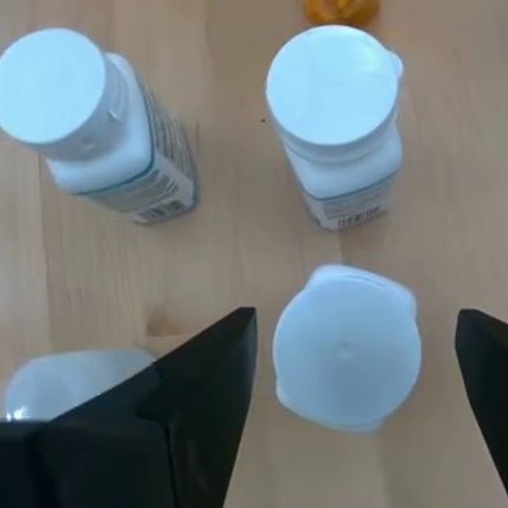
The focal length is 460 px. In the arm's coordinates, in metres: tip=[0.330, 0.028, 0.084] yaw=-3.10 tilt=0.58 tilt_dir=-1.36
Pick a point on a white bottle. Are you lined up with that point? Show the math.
White bottle: pixel (347, 346)
Where the gripper would land: (358, 333)
Error right in the image ≈ -0.003 m
Error up in the image ≈ -0.004 m
Image right, in the arm's axes = (cos(yaw), sin(yaw)) = (cos(-3.10), sin(-3.10)) = (-0.999, -0.042)
Image up, in the arm's axes = (-sin(yaw), cos(yaw)) = (0.042, -0.999)
Move = error right × image right + error up × image up = -0.003 × (-0.999, -0.042) + (-0.004) × (0.042, -0.999) = (0.003, 0.004) m
Target = tip + move = (0.330, 0.028) + (0.003, 0.004) = (0.333, 0.032) m
Length of the move = √(0.003² + 0.004²) = 0.005 m
Lined up (within 0.02 m)? 0.005 < 0.02, so yes
